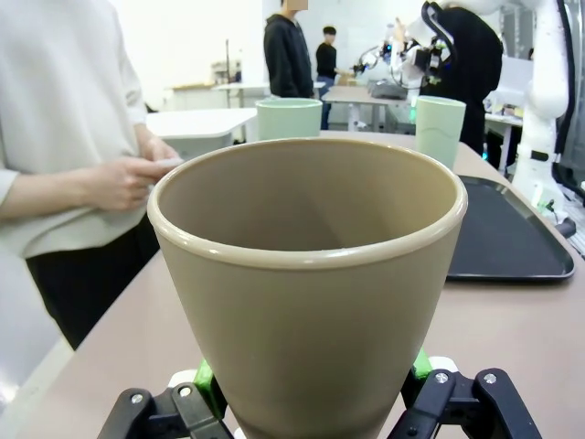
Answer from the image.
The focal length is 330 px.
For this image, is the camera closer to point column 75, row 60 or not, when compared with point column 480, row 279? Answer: no
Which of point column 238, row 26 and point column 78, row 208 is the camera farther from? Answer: point column 238, row 26
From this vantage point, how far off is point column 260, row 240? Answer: 4.9 in
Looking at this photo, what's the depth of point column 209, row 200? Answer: 4.2 in
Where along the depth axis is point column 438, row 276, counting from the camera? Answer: 2.7 in
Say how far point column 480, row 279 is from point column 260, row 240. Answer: 11.9 in
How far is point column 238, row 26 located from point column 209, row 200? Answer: 182.3 in
